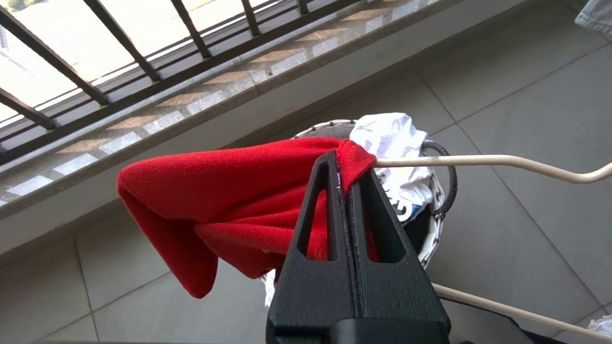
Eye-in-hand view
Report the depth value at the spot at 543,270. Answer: 87 centimeters
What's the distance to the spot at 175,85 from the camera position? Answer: 84 centimeters
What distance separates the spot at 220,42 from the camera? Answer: 81 centimeters
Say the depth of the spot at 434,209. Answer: 60 centimeters
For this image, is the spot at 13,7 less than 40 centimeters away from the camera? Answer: no
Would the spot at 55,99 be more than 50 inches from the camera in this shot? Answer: no
